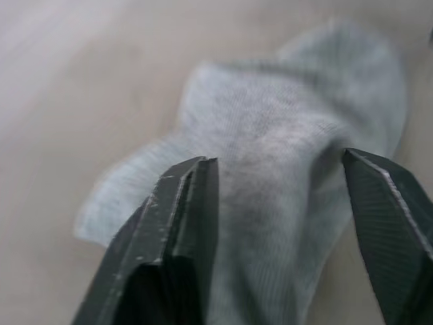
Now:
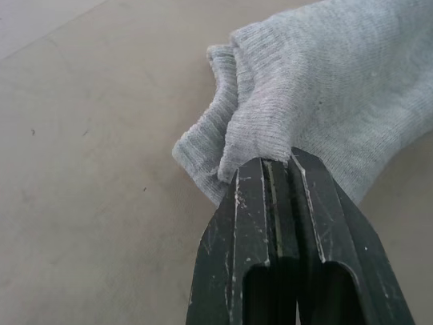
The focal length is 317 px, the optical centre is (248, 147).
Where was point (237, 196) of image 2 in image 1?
on the gripper
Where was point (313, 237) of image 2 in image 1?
on the gripper
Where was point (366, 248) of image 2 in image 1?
on the gripper
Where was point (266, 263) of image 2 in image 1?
on the gripper
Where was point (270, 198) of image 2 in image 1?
on the gripper
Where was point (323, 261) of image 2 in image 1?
on the gripper
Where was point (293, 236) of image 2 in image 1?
on the gripper
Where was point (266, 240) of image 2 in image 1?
on the gripper
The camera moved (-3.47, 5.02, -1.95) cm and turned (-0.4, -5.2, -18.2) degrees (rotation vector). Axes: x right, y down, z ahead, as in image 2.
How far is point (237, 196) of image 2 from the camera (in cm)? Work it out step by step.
Match in image 1: it moves with the camera, so can't triangulate
Depth ≈ 6.8 cm
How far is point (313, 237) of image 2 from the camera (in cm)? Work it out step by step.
Match in image 1: it moves with the camera, so can't triangulate
Depth ≈ 5.8 cm
